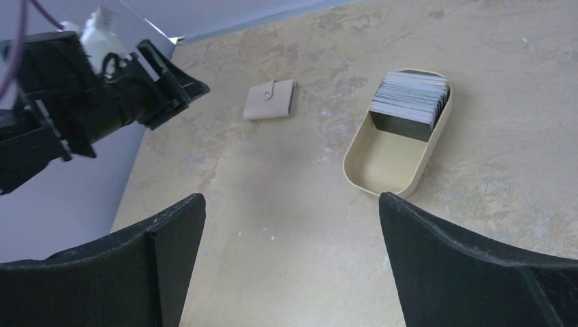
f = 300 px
- the tan card holder @ (268, 105) ahead of fingertips along the gripper's pointing direction: 0.37 m
- side offset from the fingertips to the tan card holder @ (268, 105): 0.05 m left
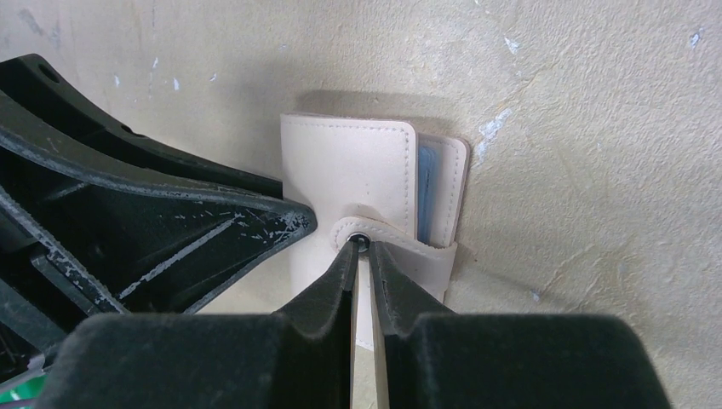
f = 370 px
- the blue-grey credit card ahead of fingertips along the gripper's pointing direction: 0.02 m
